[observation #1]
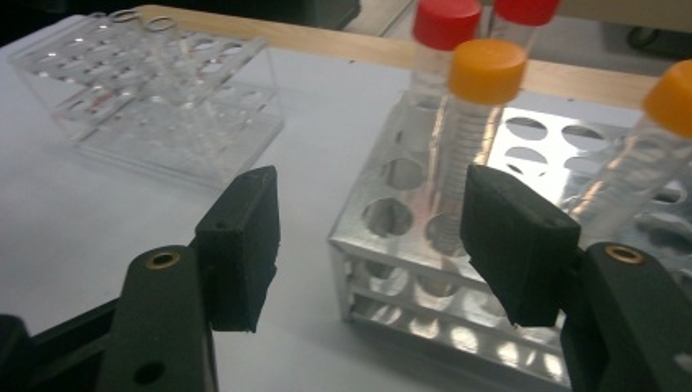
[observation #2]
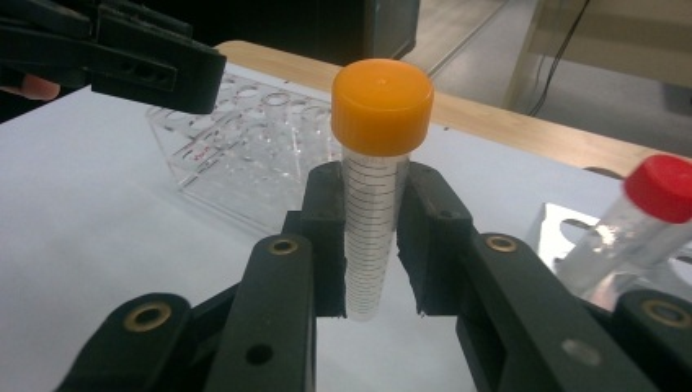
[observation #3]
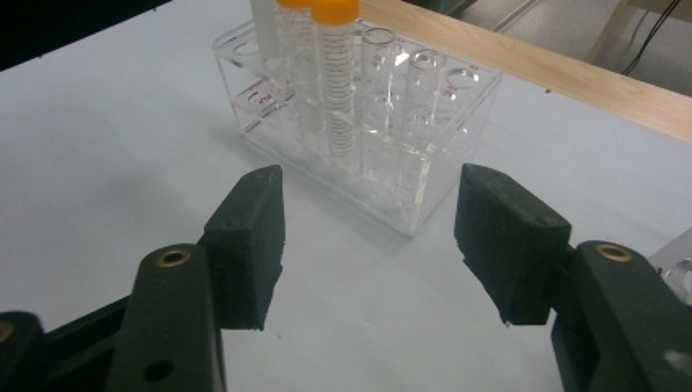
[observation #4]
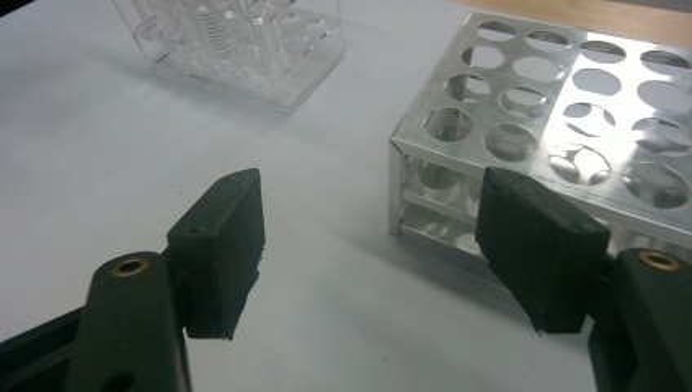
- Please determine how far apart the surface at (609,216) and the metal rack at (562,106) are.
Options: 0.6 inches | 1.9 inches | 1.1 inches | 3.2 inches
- 1.9 inches
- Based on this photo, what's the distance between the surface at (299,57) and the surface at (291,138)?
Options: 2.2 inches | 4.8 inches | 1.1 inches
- 2.2 inches
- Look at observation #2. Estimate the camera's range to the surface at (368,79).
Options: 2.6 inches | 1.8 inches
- 2.6 inches
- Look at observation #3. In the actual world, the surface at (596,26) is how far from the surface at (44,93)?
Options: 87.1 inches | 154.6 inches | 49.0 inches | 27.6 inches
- 87.1 inches
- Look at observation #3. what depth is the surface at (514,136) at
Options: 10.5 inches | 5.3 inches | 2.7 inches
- 10.5 inches
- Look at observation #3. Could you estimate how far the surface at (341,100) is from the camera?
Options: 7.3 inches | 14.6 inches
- 7.3 inches
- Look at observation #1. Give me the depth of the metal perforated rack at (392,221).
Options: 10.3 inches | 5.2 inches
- 5.2 inches
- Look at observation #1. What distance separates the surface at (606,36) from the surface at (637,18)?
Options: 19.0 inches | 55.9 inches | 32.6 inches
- 32.6 inches
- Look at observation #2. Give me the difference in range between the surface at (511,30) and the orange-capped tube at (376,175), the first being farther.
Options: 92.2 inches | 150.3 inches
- 92.2 inches
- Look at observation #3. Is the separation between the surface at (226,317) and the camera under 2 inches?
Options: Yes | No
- No
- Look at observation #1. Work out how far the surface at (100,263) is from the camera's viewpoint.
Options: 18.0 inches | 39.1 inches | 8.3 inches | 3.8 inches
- 8.3 inches
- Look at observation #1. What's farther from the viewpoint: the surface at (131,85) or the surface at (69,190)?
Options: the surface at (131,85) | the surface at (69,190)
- the surface at (69,190)
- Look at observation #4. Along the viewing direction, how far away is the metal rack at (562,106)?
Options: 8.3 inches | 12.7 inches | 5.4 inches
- 5.4 inches
